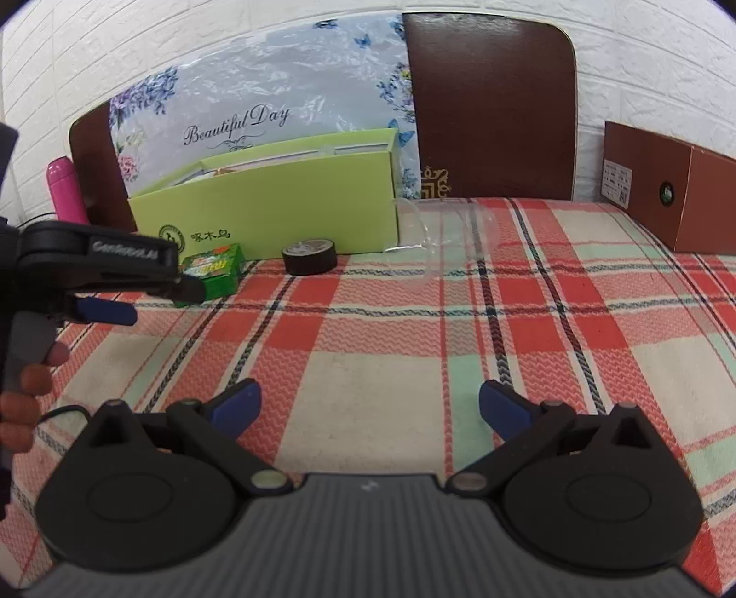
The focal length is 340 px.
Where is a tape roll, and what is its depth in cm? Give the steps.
Pixel: (315, 256)
Endpoints: (283, 261), (336, 253)
Span in pixels = sqrt((336 - 283)^2 + (261 - 253)^2) = 54 px
Physical span: about 4.4 cm
Distance = focal length * physical span / span in pixels = 340 * 4.4 / 54 = 27.7 cm
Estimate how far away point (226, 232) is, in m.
0.300
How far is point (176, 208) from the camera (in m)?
0.287
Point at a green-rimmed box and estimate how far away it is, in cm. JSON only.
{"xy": [336, 185], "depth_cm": 26.4}
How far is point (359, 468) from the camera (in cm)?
13.7
